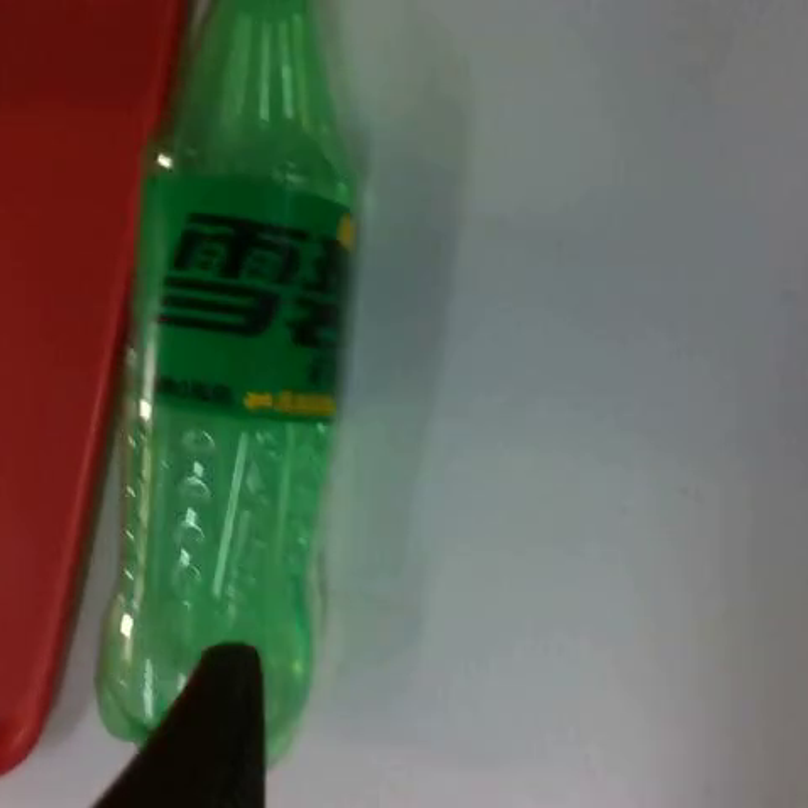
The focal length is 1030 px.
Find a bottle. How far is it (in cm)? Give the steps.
Position in the image: (247, 225)
Edges: (128, 364), (335, 382)
Size in pixels = √((335 - 128)² + (382 - 364)²) = 208 px
Actual size ≈ 5.9 cm
Distance from the camera = focal length × actual size / size in pixels = 1030 × 5.9 / 208 = 29.2 cm
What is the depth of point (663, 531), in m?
0.305
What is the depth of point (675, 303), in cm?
30.3
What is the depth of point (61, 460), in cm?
35.2
